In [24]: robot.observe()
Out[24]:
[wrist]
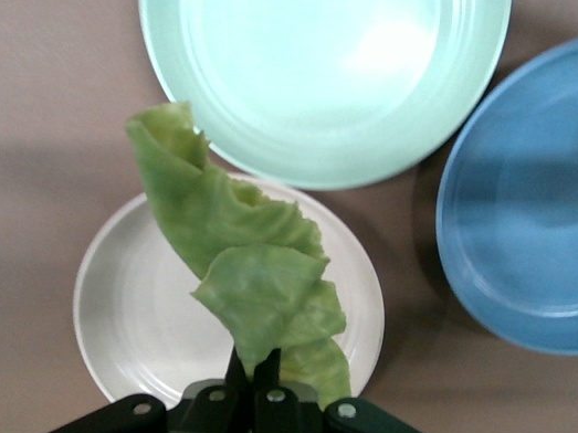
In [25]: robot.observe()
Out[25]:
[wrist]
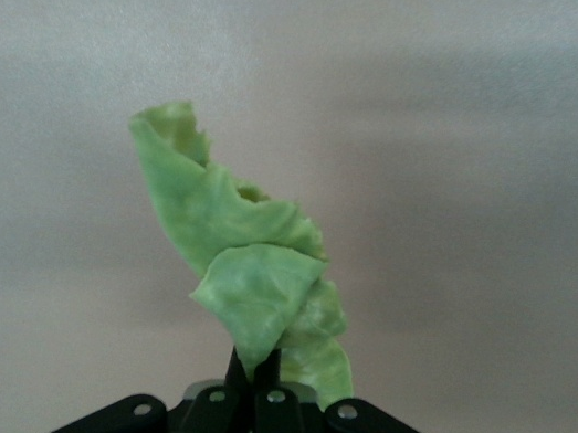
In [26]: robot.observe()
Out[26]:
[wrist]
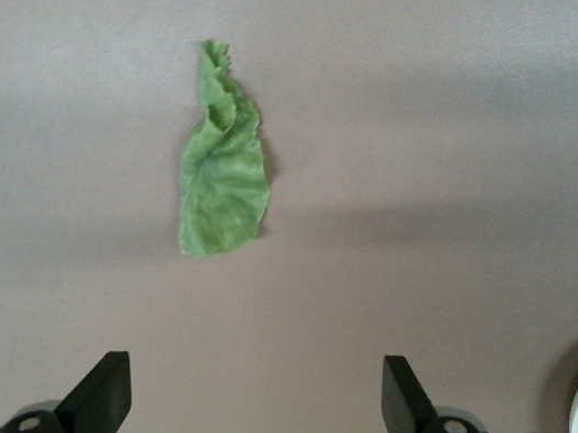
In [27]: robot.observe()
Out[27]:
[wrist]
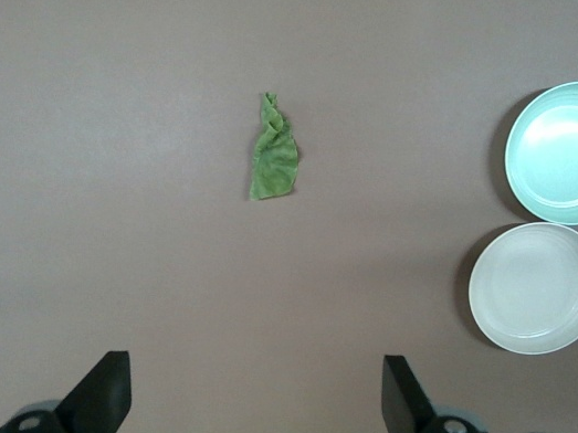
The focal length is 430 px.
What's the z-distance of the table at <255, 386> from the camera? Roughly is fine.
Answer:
26 in
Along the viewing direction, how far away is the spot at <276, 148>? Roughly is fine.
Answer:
24 in
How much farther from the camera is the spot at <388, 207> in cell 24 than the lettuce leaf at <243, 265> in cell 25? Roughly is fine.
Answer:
6 in
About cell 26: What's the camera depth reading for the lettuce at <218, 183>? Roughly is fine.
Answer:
12 in
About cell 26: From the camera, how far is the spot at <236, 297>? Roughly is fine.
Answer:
14 in
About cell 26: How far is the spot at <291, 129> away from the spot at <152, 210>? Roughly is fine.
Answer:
5 in
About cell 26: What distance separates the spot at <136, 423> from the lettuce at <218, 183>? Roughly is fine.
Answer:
10 in
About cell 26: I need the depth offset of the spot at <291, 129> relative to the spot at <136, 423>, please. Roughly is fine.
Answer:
-4 in
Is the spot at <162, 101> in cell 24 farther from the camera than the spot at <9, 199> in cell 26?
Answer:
no
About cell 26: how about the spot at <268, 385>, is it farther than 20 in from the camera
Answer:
no
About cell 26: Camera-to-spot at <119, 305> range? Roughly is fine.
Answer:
14 in
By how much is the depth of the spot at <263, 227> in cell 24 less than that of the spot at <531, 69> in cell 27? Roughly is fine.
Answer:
18 in
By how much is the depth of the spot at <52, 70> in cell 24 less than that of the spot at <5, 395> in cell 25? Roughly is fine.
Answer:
3 in
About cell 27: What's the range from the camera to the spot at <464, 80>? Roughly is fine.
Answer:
24 in
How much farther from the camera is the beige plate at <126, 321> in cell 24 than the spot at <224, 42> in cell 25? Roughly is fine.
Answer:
2 in
